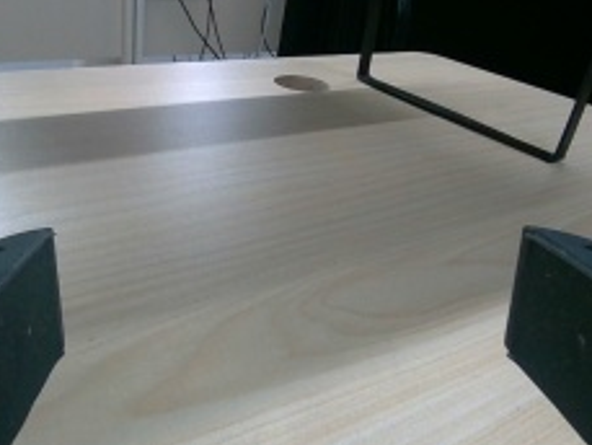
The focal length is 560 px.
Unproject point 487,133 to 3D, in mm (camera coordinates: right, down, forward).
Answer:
(117, -56, 361)

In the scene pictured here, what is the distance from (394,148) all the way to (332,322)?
0.542ft

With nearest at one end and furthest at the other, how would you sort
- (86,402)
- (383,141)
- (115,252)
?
(86,402)
(115,252)
(383,141)

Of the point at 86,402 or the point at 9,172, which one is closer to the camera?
the point at 86,402

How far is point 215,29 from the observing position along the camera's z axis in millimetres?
1483

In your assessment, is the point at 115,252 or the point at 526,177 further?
the point at 526,177

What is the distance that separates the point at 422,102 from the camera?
394 mm

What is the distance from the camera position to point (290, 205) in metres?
0.240

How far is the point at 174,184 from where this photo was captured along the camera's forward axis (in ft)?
0.783

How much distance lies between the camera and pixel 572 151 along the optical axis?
0.368 metres

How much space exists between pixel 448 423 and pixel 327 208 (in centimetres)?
11.5

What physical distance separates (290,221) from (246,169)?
1.95 inches

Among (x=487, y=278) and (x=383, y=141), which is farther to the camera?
(x=383, y=141)

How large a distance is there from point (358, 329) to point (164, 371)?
6.1cm

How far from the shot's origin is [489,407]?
15.4 centimetres

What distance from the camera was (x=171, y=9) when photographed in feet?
4.518

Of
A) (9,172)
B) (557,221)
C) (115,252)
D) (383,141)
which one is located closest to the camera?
(115,252)

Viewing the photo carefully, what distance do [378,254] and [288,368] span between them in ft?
0.250

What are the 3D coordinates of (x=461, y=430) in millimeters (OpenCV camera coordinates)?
(41, 52, 144)

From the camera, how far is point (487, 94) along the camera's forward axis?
46.3 cm

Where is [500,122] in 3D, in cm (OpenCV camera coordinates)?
(13.6, -6.7, 39.2)

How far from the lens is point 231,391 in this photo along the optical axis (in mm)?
142

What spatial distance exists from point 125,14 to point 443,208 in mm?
1249
